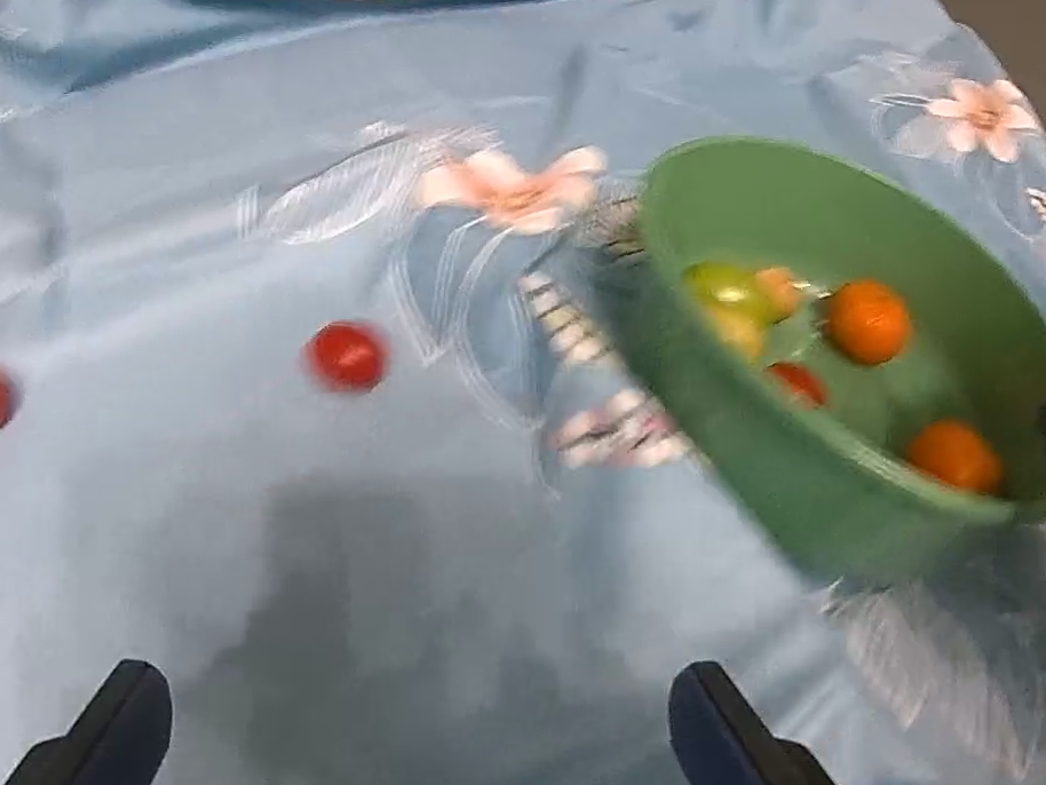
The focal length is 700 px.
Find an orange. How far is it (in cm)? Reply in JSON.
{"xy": [868, 319], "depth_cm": 27.5}
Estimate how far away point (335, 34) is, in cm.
46.2
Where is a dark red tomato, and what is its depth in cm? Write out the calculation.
Location: (346, 355)
Endpoints: (307, 357), (386, 357)
Size in pixels = 386 - 307 = 79 px
True size: about 2.9 cm
Depth = focal length * true size / size in pixels = 700 * 2.9 / 79 = 25.7 cm
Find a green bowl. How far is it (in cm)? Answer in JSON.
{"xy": [823, 480], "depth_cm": 17.8}
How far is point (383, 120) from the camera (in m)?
0.38
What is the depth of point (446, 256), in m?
0.27
